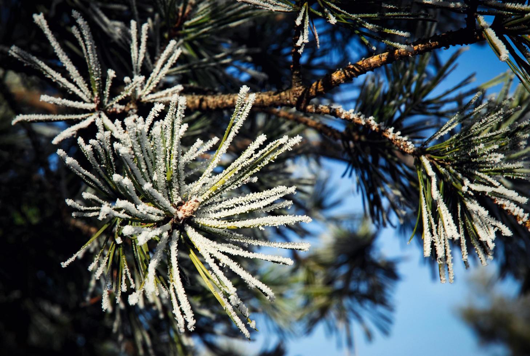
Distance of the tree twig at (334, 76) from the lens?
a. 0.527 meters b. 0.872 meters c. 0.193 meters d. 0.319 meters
c.
